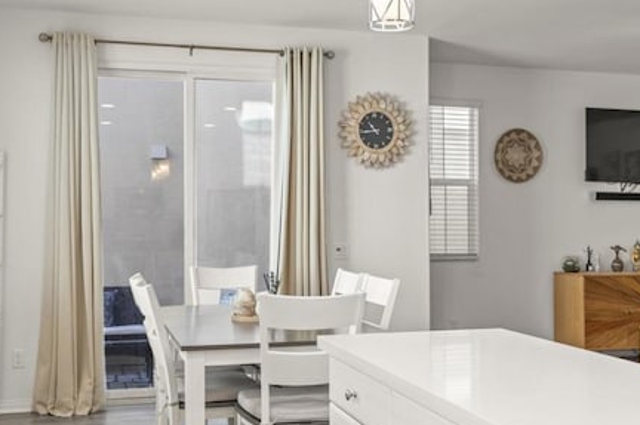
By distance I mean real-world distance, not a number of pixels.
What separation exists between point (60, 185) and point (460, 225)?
347cm

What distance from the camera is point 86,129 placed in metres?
5.00

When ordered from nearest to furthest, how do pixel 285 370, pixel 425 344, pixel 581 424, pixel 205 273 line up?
pixel 581 424 → pixel 425 344 → pixel 285 370 → pixel 205 273

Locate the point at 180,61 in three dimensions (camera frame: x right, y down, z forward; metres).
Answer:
(-0.97, -1.05, 5.34)

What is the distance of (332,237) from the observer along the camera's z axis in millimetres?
5600

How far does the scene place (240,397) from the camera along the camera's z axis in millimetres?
3169

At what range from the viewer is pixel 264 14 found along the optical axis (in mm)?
5219

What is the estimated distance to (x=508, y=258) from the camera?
691cm

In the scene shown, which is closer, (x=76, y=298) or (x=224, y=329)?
(x=224, y=329)

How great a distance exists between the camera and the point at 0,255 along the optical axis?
4.82 metres

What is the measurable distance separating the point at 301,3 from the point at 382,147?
126 centimetres

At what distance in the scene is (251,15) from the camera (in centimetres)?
525

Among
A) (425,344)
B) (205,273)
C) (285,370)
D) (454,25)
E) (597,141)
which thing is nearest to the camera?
(425,344)

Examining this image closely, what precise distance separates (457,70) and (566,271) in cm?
205

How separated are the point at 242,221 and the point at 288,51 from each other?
4.12 feet

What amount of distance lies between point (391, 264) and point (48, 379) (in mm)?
2519

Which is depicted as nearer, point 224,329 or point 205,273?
point 224,329

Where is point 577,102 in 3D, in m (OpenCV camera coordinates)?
(2.35, -1.00, 7.14)

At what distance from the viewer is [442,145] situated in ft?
22.2

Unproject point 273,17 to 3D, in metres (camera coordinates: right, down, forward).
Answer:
(-0.32, -1.34, 5.30)

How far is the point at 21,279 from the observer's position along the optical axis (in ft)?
16.3

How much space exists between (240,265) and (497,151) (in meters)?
2.70

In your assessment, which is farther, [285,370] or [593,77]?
[593,77]
